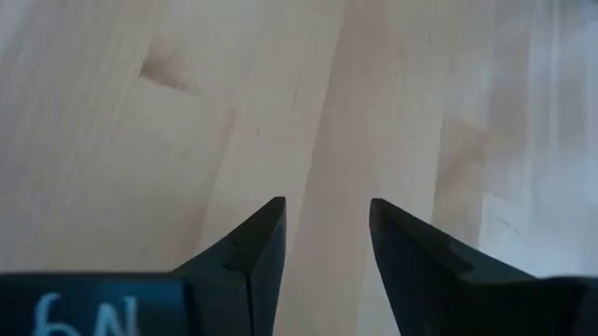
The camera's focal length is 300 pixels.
**How do the spot at (436, 276) and the spot at (519, 177) compare, which is closer to the camera?
[1] the spot at (436, 276) [2] the spot at (519, 177)**
1

**From the camera's point of view, is the spot at (317, 272) or the spot at (487, 238) farther away?
[1] the spot at (487, 238) [2] the spot at (317, 272)**
1

**How much farther into the scene does the spot at (400, 300) lie than the spot at (220, 309)?
[1] 8 cm [2] 15 cm [3] 28 cm [4] 4 cm**
4

**Camera-to-spot at (408, 174) range?
[1] 43 cm [2] 29 cm [3] 64 cm [4] 20 cm**
4

**The spot at (317, 272) to the spot at (400, 300), how far?
[1] 18 cm [2] 8 cm**
2

